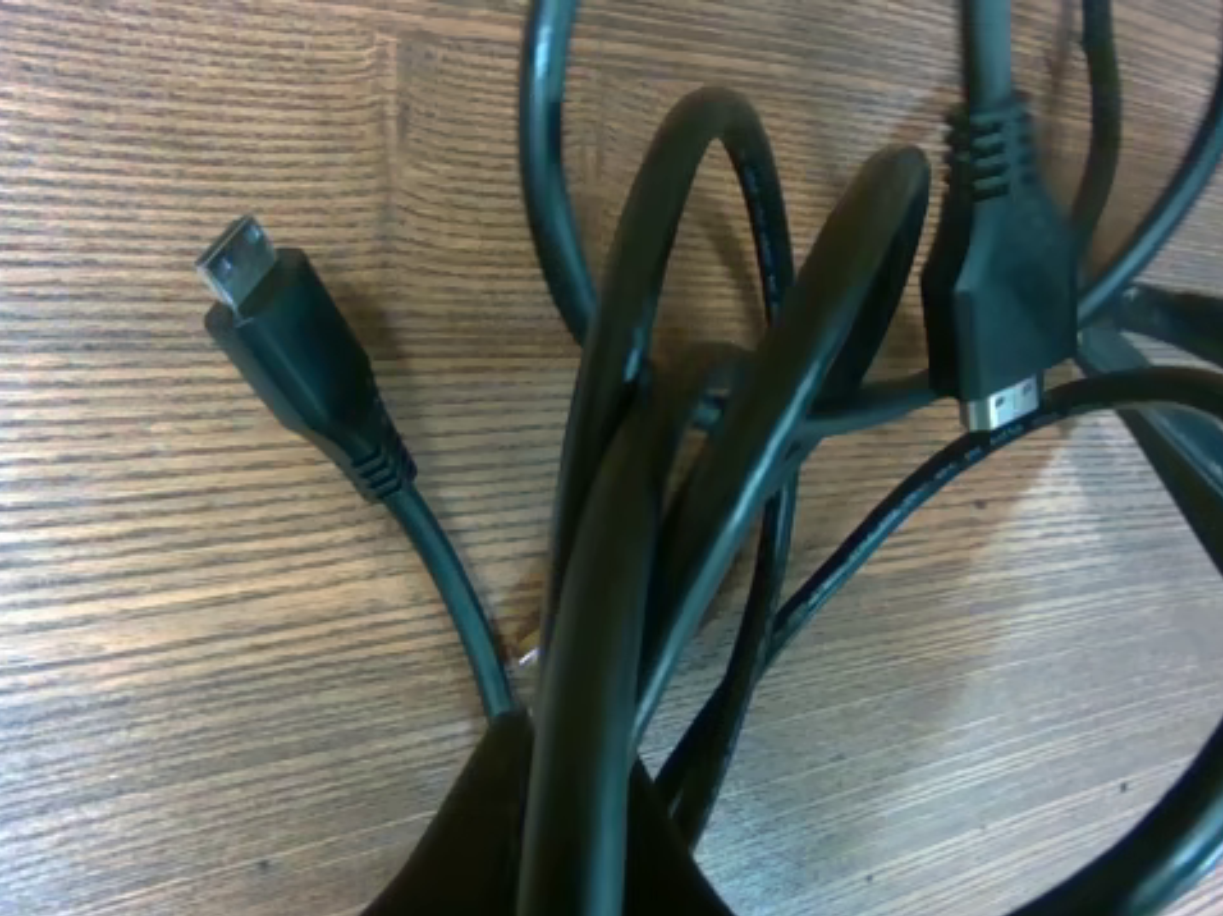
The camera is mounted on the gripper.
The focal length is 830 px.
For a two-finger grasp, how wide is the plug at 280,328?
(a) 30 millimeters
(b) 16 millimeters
b
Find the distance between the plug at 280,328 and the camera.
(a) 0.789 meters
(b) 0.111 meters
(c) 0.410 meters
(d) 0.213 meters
b
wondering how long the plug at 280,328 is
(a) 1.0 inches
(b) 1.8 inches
b
